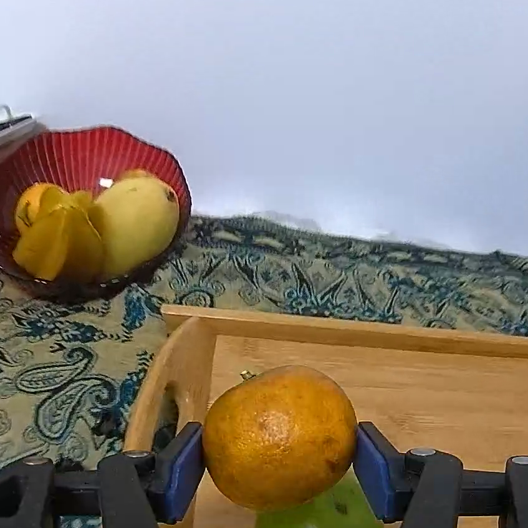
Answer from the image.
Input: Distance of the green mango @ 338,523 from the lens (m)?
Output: 0.183 m from the camera.
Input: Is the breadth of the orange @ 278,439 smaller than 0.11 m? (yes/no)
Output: yes
